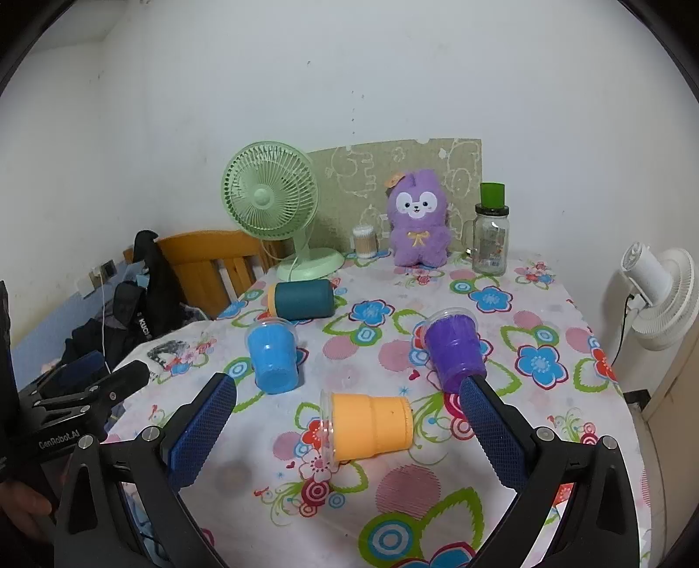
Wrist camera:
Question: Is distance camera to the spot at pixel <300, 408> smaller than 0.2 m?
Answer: No.

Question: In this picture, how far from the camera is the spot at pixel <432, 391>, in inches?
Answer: Roughly 11.5 in.

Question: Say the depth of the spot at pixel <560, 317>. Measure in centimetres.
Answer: Roughly 34.9 cm.

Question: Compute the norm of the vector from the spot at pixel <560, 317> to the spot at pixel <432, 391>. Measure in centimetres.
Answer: Roughly 27.7 cm.

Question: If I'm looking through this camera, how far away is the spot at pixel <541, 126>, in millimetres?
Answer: Roughly 411 mm.

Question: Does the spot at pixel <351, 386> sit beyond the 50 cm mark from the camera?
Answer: No.

